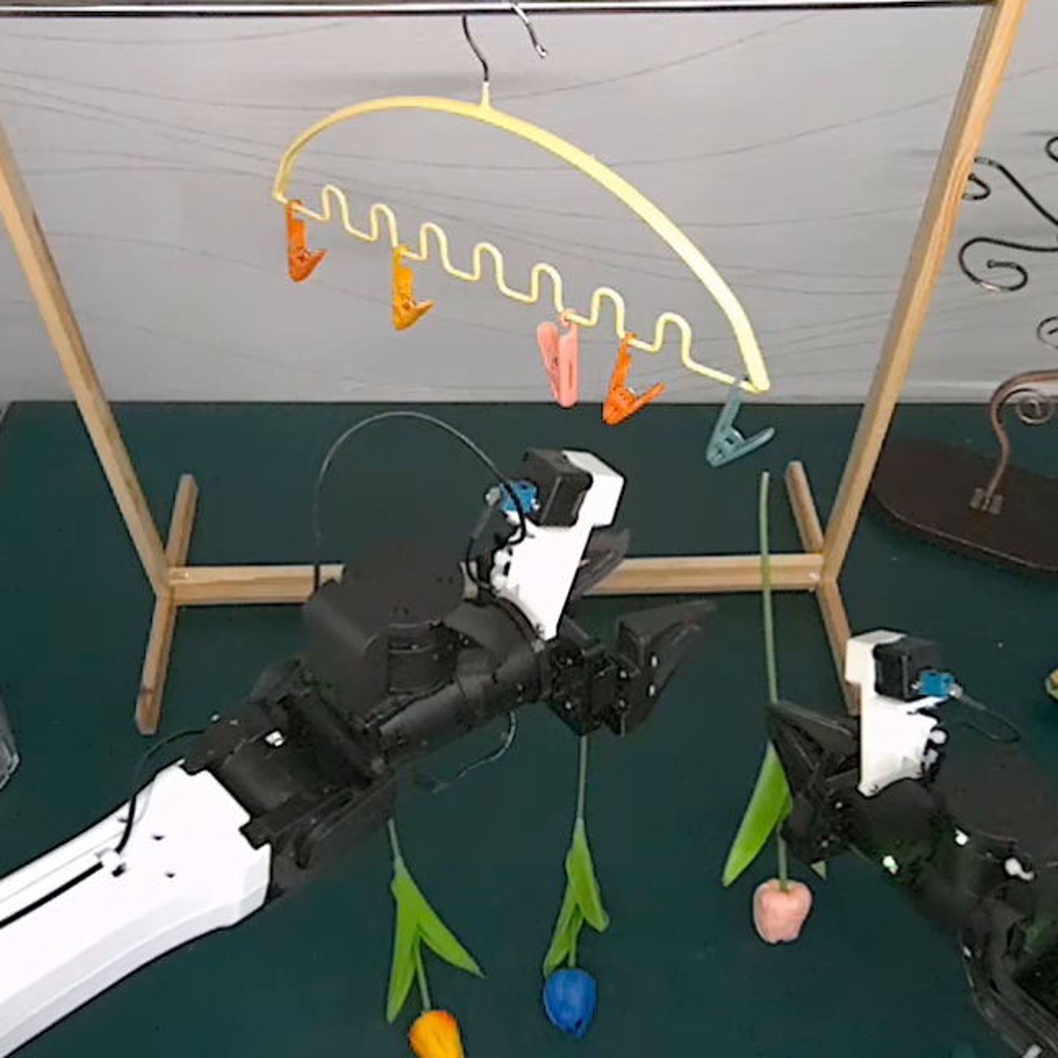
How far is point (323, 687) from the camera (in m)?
0.554
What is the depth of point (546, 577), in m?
0.610
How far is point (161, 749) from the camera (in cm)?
55.3
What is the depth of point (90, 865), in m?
0.491
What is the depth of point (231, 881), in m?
0.512
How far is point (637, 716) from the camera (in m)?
0.635
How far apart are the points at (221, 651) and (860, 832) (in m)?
0.583
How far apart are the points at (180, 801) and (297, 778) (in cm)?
5.3
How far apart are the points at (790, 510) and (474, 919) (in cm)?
50.8
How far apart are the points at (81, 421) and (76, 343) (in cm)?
7.0
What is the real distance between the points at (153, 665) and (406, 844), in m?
0.270
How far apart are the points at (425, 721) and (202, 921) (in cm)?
14.1
